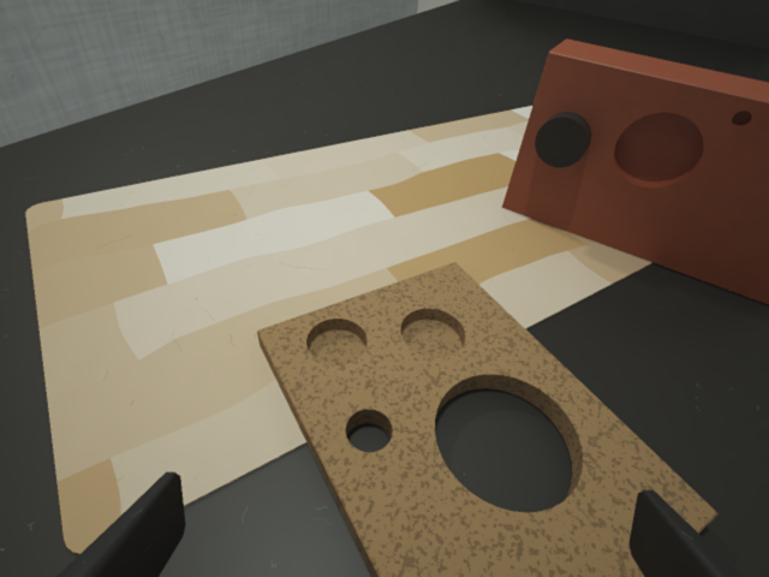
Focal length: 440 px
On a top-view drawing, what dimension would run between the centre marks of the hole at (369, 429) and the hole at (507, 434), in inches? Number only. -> 2
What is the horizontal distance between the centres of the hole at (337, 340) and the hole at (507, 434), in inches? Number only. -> 3
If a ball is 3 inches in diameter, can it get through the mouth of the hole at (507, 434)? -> no
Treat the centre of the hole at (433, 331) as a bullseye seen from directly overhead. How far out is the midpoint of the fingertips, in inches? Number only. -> 3
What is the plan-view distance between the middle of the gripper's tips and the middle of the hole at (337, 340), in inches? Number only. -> 3
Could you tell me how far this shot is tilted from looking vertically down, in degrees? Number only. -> 47
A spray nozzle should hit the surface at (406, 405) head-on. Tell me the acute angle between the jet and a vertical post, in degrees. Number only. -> 0
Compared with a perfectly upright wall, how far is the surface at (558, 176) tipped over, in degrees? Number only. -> 0
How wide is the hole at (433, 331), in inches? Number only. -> 1
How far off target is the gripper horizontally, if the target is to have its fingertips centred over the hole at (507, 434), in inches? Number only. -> 2
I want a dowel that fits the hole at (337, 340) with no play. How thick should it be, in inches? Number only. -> 1
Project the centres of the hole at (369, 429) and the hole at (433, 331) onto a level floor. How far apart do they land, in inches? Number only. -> 2
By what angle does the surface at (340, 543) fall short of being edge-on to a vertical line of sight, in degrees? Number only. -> 90
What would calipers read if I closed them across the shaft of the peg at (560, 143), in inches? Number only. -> 1
